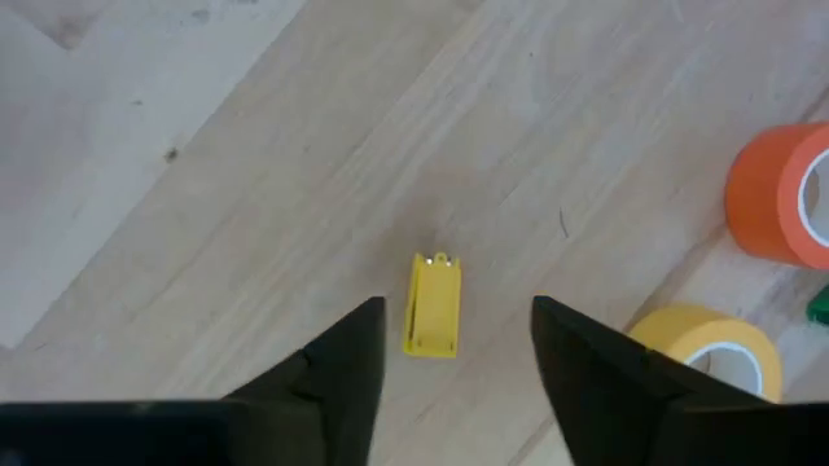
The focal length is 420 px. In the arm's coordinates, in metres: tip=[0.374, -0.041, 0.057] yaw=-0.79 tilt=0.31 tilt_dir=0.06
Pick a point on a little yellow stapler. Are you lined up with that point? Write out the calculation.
Little yellow stapler: pixel (434, 306)
Spot straight below the gripper: (421, 276)
Offset right in the image ≈ 0.004 m
Offset up in the image ≈ -0.011 m
Image right, in the arm's axes = (cos(yaw), sin(yaw)) = (cos(-0.79), sin(-0.79)) = (0.704, -0.710)
Image up, in the arm's axes = (-sin(yaw), cos(yaw)) = (0.710, 0.704)
Move = offset right * image right + offset up * image up = 0.004 * (0.704, -0.710) + (-0.011) * (0.710, 0.704) = (-0.005, -0.011) m
Target = tip + move = (0.374, -0.041) + (-0.005, -0.011) = (0.369, -0.052) m
Distance to move = sqrt((-0.005)^2 + (-0.011)^2) = 0.012 m
Lined up (within 0.02 m)? 0.012 < 0.02, so yes
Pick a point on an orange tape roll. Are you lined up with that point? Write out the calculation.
Orange tape roll: pixel (777, 194)
Spot straight below the gripper: (421, 276)
Offset right in the image ≈ 0.140 m
Offset up in the image ≈ 0.028 m
Image right, in the arm's axes = (cos(yaw), sin(yaw)) = (cos(-0.79), sin(-0.79)) = (0.704, -0.710)
Image up, in the arm's axes = (-sin(yaw), cos(yaw)) = (0.710, 0.704)
Move = offset right * image right + offset up * image up = 0.140 * (0.704, -0.710) + 0.028 * (0.710, 0.704) = (0.118, -0.080) m
Target = tip + move = (0.374, -0.041) + (0.118, -0.080) = (0.492, -0.121) m
Distance to move = sqrt(0.118^2 + (-0.080)^2) = 0.143 m
Lined up (within 0.02 m)? 0.143 >= 0.02, so no
